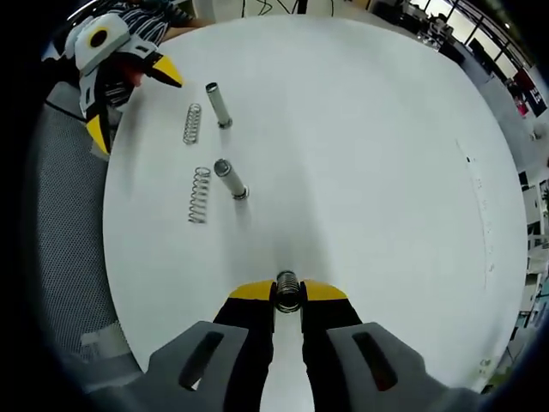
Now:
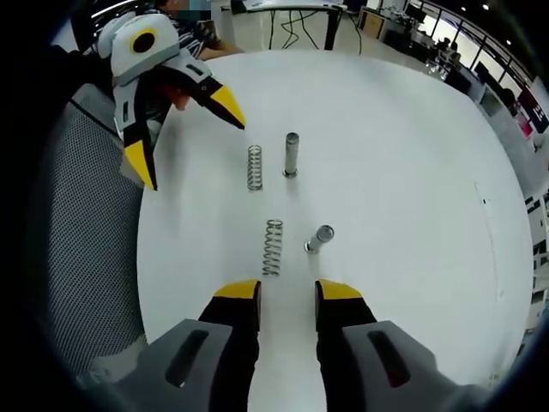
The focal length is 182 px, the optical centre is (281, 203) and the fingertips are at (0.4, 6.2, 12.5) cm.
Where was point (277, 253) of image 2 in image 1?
[203, 200]
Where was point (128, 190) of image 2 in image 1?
[96, 168]
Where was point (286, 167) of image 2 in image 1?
[219, 119]
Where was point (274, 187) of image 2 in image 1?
[208, 139]
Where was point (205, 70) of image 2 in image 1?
[150, 47]
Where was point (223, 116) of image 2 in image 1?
[165, 80]
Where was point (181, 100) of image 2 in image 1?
[136, 77]
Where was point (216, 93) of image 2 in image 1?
[158, 63]
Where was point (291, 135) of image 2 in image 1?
[212, 84]
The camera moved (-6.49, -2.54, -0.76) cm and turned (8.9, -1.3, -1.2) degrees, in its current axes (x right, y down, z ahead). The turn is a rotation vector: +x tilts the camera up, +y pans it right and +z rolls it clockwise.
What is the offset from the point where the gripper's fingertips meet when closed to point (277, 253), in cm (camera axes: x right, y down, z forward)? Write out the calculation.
Same point in image 1: (203, 200)
Lens distortion: small
Without the rotation = (203, 200) rotated by (-8.9, 1.3, 1.2) degrees = (207, 227)
Shift in x = 207 - 277 = -70 px
Pixels from centre = 207 - 281 = -74 px
Depth = (focal length * move right - pixels from centre * move ahead) / shift = (182 * (-6.49) - (-74) * (-0.76)) / (-70) = (-1181.18 - 56.24) / (-70) = -1237.42 / (-70) = 17.7 cm
Right of the camera = (x - centre x) * depth / focal length = (277 - 281) * 17.7 / 182 = -0.4 cm
Down from the camera = (y - centre y) * depth / focal length = (253 - 203) * 17.7 / 182 = 4.9 cm
Offset = (right, down, depth) - fingertips = (-0.4, 4.9, 17.7) - (0.4, 6.2, 12.5) = (-0.8, -1.3, 5.2) cm
Between the fingers? no
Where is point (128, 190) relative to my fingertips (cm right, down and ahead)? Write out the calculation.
Same point in image 1: (96, 168)
Lens distortion: too large to triangulate
Estimated depth: about 19.0 cm
Right of the camera: about -21.8 cm
Down from the camera: about -1.7 cm
Offset = (right, down, depth) - fingertips = (-21.8, -1.7, 19.0) - (0.4, 6.2, 12.5) = (-22.2, -7.9, 6.5) cm
Between the fingers? no
